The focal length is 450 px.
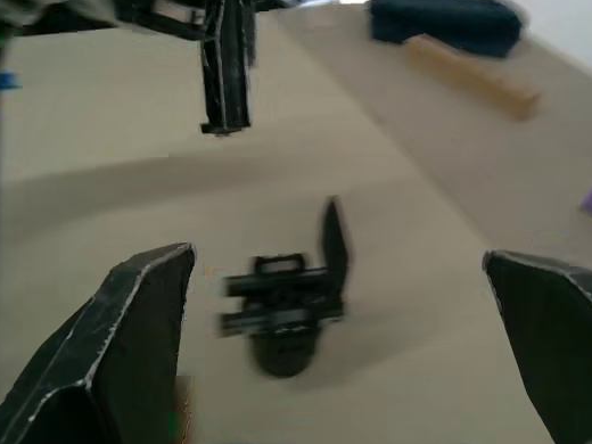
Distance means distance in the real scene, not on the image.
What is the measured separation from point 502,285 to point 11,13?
1.069 ft

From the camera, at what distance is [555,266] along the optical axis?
0.08 metres

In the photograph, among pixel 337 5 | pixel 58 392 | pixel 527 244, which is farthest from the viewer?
pixel 337 5

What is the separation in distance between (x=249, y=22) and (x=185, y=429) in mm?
228

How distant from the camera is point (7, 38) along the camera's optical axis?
0.983ft

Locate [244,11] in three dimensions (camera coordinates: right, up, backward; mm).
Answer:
(-24, 100, -210)

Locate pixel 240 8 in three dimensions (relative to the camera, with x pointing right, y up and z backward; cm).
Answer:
(-2.6, 10.0, -20.7)

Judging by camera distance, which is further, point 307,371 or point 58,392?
point 307,371

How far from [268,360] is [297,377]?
0.03 metres

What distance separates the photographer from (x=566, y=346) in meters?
0.07

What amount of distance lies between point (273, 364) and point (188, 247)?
0.646 ft

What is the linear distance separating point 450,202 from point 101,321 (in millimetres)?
389

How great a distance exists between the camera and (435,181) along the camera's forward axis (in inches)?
17.02

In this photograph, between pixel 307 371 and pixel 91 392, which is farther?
pixel 307 371

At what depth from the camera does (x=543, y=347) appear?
8.0 centimetres

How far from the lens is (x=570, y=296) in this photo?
0.07 meters

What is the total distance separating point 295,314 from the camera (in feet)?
0.82

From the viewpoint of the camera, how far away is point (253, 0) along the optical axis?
219 mm

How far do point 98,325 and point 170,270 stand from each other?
20 mm

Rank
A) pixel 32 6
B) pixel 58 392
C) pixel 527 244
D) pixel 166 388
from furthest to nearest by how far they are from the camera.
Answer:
pixel 527 244 > pixel 32 6 > pixel 166 388 > pixel 58 392

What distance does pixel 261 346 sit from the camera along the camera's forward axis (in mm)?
274

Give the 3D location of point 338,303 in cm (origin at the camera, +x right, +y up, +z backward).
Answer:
(2.5, -4.6, -25.5)

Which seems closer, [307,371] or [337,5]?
[307,371]
